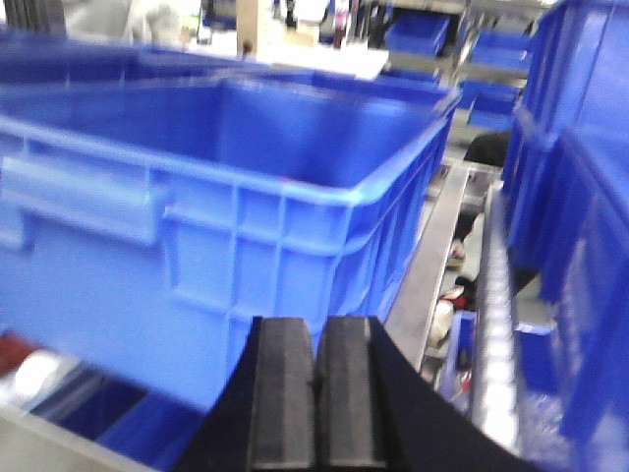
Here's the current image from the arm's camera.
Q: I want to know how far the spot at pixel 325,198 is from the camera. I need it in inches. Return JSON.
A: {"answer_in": 8.9}
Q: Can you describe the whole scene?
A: A large blue plastic bin fills much of the left side, with more blue containers on the right and in the background. Metal rails run between them, and assorted items can be seen lower down through the gaps. A dark gripper reaches in from the bottom edge.
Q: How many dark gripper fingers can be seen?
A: Two fingers.
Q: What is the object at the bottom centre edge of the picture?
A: It is a pair of dark gripper fingers held side by side.
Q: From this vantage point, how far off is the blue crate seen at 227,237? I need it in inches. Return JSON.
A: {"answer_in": 10.0}
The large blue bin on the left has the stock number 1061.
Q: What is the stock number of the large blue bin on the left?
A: The stock number of the large blue bin on the left is 1061.
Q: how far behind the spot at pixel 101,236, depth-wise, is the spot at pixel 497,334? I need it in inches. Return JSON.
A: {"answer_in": 8.6}
